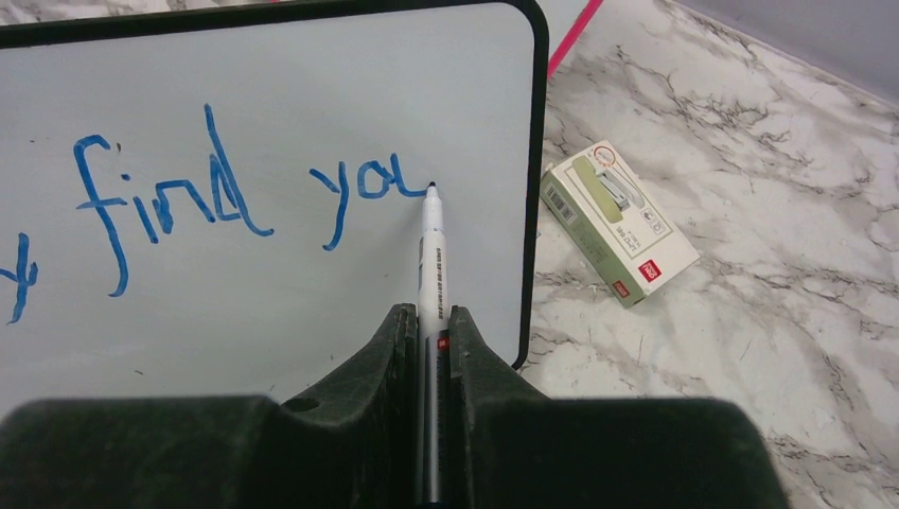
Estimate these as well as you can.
Operator: Which way along the image's horizontal axis does the marker at (435, 333) need to go to meet the small green-and-white box at (635, 246)? Reply with left or right.
Robot: Right
Operator: If the small green-and-white box at (635, 246) stays put, does the board at (229, 138) need a nudge closer to the camera or farther from the camera to meet it?
Robot: Farther
Operator: left or right: which way does the board at (229, 138) go to reach the small green-and-white box at (635, 246)?
Robot: Right
Operator: If someone dragged the marker at (435, 333) to the small green-and-white box at (635, 246), would that drag bring the object closer to the camera or farther from it?
Robot: Farther
Operator: Which vertical direction in the frame gets the marker at (435, 333) over to the small green-and-white box at (635, 246)?
Robot: Up
Operator: In the image, should the board at (229, 138) move up or down to reach the marker at (435, 333)?
Robot: Down
